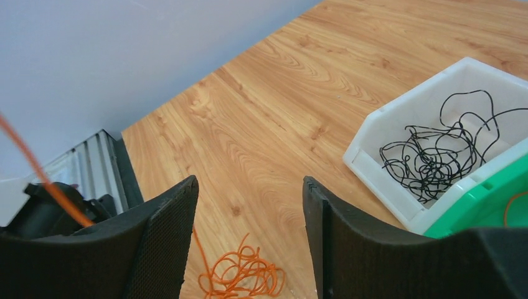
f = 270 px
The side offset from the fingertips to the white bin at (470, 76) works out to 0.24 m right.
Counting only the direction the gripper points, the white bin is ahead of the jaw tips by 0.17 m.
